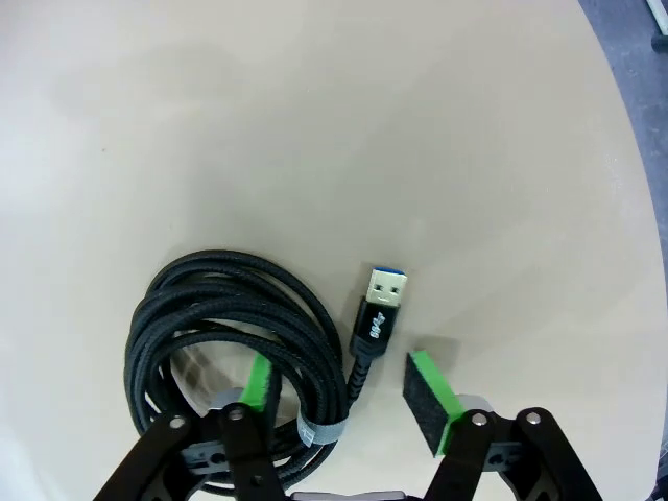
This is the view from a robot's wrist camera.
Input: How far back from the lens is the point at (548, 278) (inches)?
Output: 5.1 inches or so.
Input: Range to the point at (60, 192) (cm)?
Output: Somewhere near 14.4 centimetres.
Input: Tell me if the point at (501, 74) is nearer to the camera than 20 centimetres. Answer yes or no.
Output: Yes.
